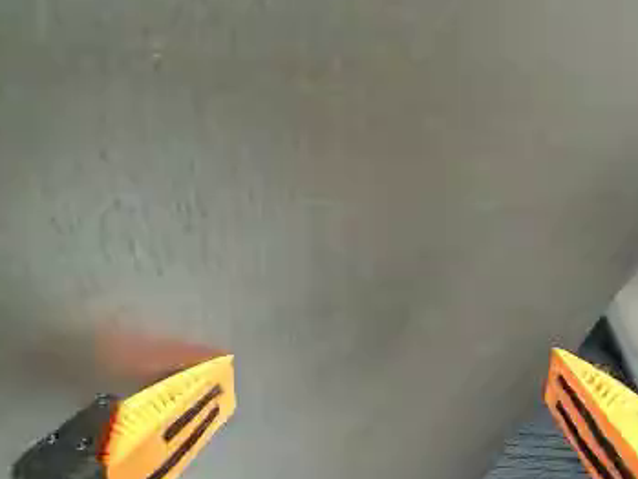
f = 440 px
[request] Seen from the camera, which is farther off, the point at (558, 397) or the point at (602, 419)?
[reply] The point at (558, 397)
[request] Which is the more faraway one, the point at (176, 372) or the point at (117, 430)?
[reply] The point at (176, 372)
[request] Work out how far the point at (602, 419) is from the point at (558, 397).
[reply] 1.4 inches
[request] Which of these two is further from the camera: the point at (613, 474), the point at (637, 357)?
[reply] The point at (637, 357)
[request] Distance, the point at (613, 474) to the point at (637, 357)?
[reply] 52.8 inches
